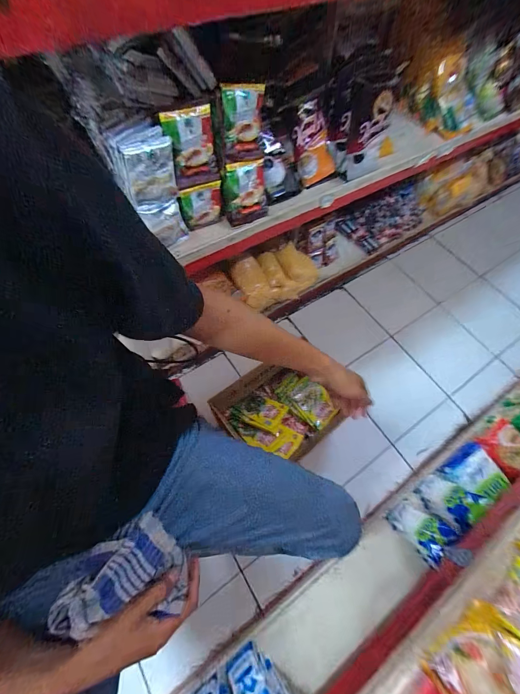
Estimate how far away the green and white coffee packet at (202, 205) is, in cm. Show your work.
Edges: (179, 209), (221, 196)
Actual size ~ 9.4 cm
Size in pixels = sqrt((221 - 179)**2 + (209 - 196)**2) = 44 px
Focal length ~ 280 px
Distance = focal length * actual size / size in pixels = 280 * 9.4 / 44 = 59.8 cm
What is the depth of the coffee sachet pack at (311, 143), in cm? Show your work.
Edges: (301, 103), (319, 183)
Actual size ~ 19.8 cm
Size in pixels = sqrt((319 - 301)**2 + (183 - 103)**2) = 82 px
Distance = focal length * actual size / size in pixels = 280 * 19.8 / 82 = 67.6 cm
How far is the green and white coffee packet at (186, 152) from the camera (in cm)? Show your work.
Edges: (183, 107), (199, 184)
Actual size ~ 14.5 cm
Size in pixels = sqrt((199 - 183)**2 + (184 - 107)**2) = 79 px
Distance = focal length * actual size / size in pixels = 280 * 14.5 / 79 = 51.4 cm
